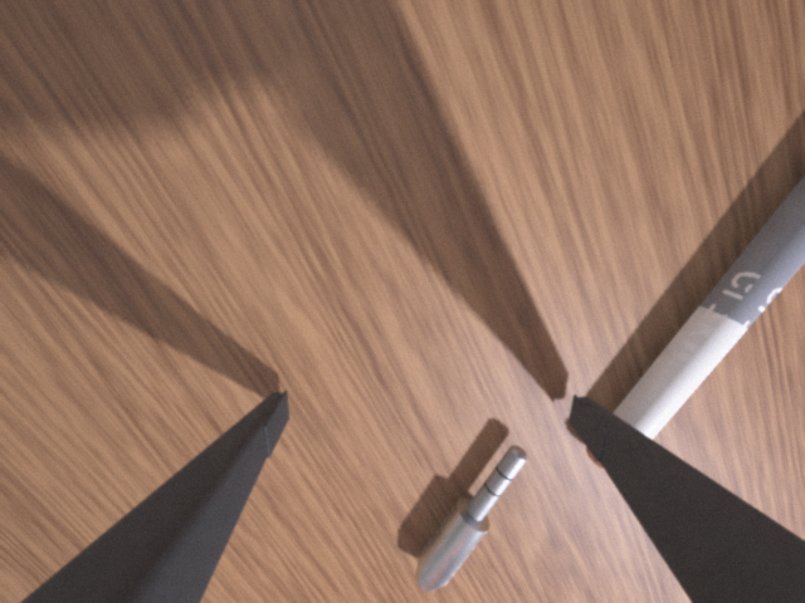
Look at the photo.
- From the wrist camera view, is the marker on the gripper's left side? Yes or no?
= no
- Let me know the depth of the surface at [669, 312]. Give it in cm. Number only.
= 10.8
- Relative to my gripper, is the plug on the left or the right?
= right
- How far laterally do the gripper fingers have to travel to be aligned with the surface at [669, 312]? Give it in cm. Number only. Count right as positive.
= +7.4
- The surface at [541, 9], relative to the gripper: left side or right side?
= right
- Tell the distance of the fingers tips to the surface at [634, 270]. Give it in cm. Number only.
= 7.4
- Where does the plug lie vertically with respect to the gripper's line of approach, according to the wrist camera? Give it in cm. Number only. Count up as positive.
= -4.1
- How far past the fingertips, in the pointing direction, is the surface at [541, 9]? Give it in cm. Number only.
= 0.5
